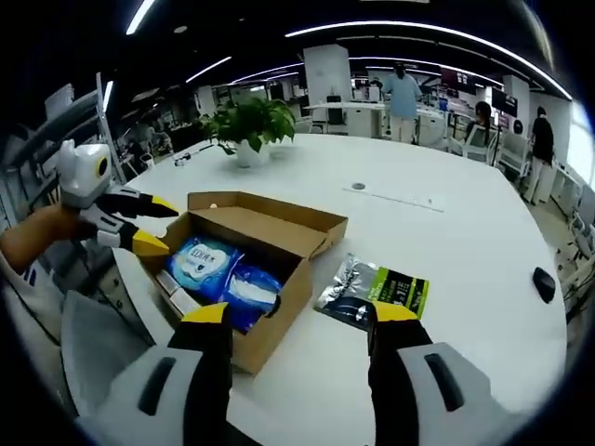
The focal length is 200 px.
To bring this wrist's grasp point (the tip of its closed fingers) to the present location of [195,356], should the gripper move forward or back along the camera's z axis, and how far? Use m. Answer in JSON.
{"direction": "back", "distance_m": 0.074}

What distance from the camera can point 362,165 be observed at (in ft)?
2.168

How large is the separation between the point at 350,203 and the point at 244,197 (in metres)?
0.265

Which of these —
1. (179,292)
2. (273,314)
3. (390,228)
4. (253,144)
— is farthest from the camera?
(253,144)

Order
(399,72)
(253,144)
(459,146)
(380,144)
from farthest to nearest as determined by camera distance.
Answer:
(399,72), (459,146), (380,144), (253,144)

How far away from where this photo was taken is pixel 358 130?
2876mm

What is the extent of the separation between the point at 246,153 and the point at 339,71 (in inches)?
215.41

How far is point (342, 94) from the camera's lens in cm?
464.5

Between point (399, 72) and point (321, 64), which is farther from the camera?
point (321, 64)

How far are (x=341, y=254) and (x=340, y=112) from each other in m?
4.810

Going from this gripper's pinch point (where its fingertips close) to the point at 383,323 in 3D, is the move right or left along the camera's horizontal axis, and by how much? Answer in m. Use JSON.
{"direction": "right", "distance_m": 0.029}

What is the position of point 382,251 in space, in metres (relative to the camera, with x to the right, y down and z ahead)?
(0.157, 0.060, 0.341)

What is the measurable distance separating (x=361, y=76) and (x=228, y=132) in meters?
6.289

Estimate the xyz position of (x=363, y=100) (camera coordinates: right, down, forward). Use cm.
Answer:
(177.5, -327.5, 448.2)

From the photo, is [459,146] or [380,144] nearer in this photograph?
[380,144]

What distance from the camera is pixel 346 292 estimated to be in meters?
0.283

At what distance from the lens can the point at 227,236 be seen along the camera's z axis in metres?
0.321

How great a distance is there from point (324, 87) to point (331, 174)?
545.0cm

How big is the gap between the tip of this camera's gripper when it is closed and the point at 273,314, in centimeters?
9.2

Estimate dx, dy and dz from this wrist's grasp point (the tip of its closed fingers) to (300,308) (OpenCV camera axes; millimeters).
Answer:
(-8, 73, 133)

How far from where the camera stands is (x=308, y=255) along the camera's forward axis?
0.244 metres

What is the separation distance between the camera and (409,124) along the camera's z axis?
2.157 metres

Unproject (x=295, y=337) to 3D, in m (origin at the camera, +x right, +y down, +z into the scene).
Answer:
(-0.005, 0.164, 0.236)

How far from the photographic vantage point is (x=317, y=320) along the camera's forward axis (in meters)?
0.256

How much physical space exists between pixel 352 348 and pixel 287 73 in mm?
6736

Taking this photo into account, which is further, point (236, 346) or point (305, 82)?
point (305, 82)

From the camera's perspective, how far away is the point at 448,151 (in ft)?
5.916
